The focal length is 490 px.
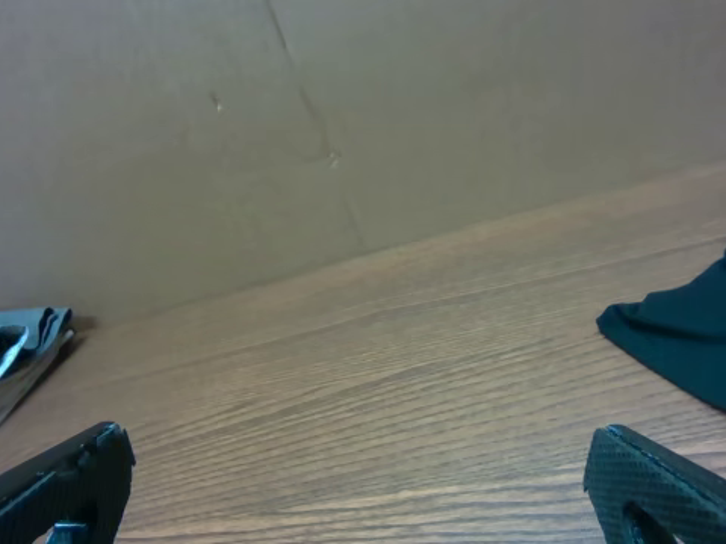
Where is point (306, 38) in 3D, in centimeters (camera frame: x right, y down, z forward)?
(-6.1, -25.0, 52.1)

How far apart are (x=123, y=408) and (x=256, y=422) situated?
0.19 m

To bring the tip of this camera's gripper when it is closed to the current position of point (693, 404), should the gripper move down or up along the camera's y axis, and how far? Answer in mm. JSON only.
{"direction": "down", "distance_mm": 45}

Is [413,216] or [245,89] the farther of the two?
[413,216]

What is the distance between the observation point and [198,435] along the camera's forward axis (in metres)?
0.43

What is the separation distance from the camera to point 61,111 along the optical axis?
0.58 metres

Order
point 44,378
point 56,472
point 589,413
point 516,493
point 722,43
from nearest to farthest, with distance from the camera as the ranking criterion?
point 56,472 < point 516,493 < point 589,413 < point 722,43 < point 44,378

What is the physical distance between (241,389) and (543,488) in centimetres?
29.2

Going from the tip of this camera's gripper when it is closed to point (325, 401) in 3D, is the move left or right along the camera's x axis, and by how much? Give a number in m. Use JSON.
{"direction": "left", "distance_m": 0.030}

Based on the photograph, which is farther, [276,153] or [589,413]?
[276,153]

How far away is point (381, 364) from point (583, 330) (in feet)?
0.54

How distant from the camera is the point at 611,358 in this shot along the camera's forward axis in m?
0.35

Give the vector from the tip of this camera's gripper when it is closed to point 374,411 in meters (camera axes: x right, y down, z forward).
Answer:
(0.010, 0.074, 0.286)

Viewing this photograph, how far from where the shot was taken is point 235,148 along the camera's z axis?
0.58 meters

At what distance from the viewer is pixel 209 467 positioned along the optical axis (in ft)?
1.26

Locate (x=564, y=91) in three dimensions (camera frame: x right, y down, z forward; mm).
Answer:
(218, -195, 528)

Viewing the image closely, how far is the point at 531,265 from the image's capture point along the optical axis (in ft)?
1.60

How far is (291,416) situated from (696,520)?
14.48 inches

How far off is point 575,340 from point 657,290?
0.278 ft

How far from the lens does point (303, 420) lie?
39.7 cm

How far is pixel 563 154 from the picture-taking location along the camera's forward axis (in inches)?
22.13

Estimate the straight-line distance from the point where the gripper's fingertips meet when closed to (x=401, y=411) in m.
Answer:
0.29

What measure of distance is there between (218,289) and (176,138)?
0.701 ft

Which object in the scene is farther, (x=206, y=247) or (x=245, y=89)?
(x=206, y=247)

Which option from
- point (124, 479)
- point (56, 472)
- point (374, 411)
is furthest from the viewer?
point (374, 411)

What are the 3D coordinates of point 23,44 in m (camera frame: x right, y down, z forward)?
(-0.382, -0.256, 0.541)

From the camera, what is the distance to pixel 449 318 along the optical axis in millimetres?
457
